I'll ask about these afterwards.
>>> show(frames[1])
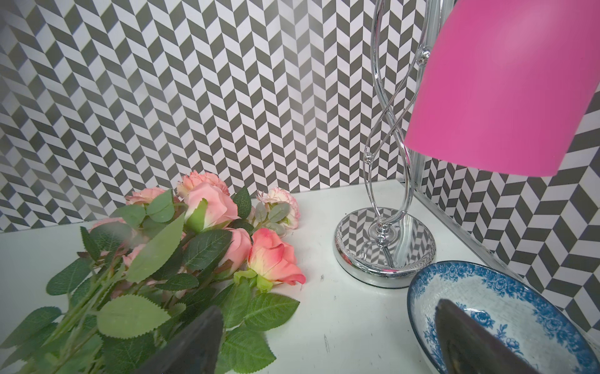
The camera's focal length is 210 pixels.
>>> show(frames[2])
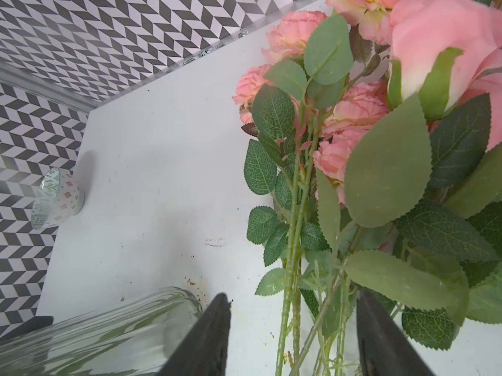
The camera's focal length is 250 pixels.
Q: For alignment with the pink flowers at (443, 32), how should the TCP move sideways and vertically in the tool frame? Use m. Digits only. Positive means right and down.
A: (+0.08, -0.09)
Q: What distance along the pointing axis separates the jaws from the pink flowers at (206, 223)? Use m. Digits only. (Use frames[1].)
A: 0.14
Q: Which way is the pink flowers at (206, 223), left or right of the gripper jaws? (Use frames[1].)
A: left
